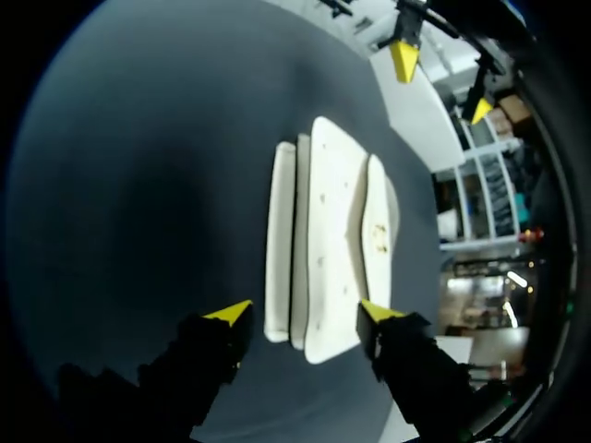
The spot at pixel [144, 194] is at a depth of 11 cm.
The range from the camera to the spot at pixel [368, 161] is 20 cm.
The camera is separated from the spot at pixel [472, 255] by 188 cm.
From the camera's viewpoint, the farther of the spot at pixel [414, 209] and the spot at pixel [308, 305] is the spot at pixel [414, 209].
